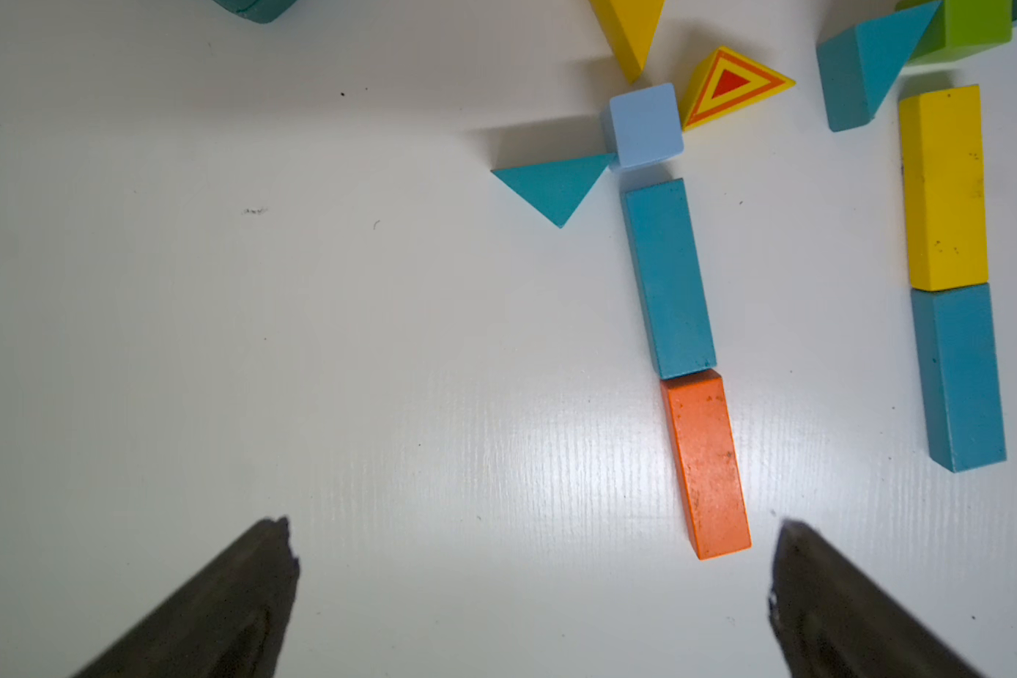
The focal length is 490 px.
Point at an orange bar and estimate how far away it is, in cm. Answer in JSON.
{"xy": [697, 412], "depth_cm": 24.8}
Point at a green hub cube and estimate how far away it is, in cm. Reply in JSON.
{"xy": [971, 24], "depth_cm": 21.6}
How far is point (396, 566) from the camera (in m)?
0.270
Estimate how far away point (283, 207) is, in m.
0.250
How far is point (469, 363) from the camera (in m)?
0.259
